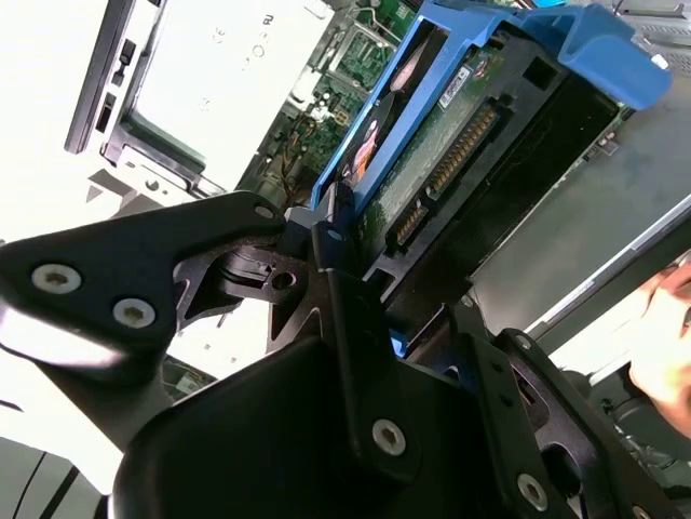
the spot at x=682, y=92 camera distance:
0.338 meters
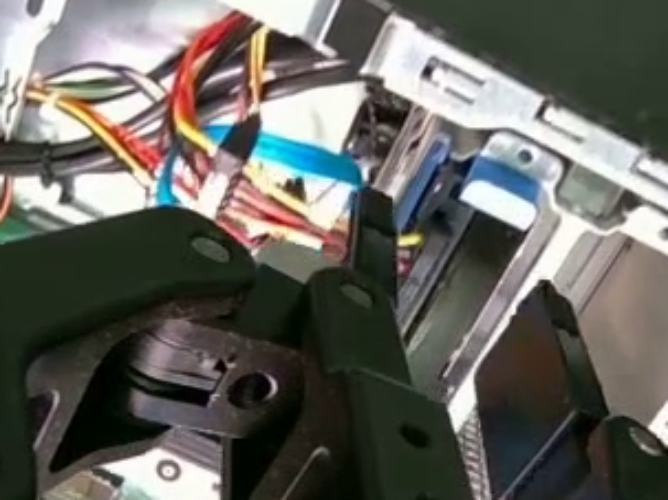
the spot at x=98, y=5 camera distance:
0.342 meters
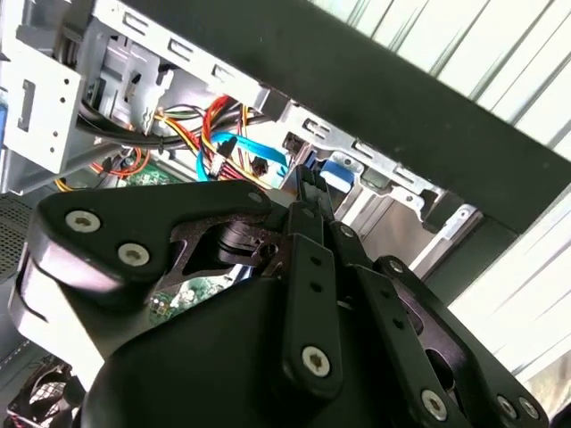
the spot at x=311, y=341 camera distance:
0.068 meters
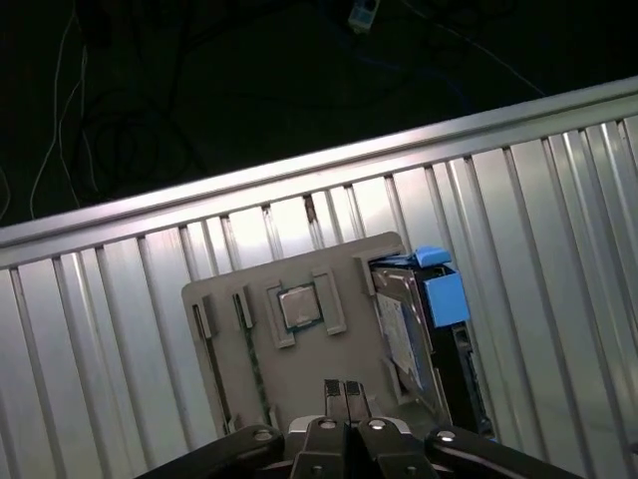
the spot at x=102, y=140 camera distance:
1.186 meters
